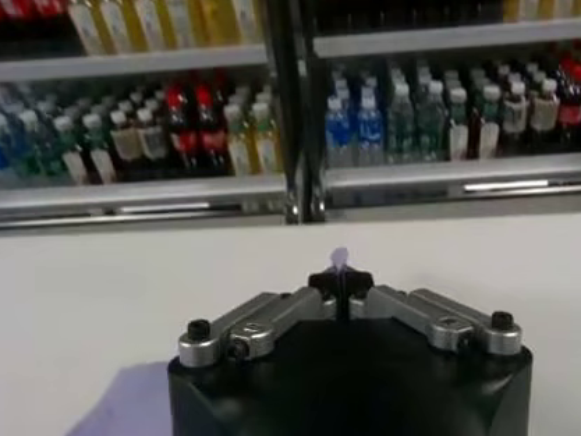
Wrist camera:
The estimated depth of the surface at (443, 92) from the camera is 111.0 cm.
The camera's distance to the surface at (146, 191) comes out to 120.9 cm.
The segment joining the surface at (574, 34) and the surface at (124, 158) has a length of 111.6 cm.
The distance from the camera to the surface at (124, 158) is 124.9 cm.
The surface at (574, 34) has a depth from the camera of 92.3 cm.
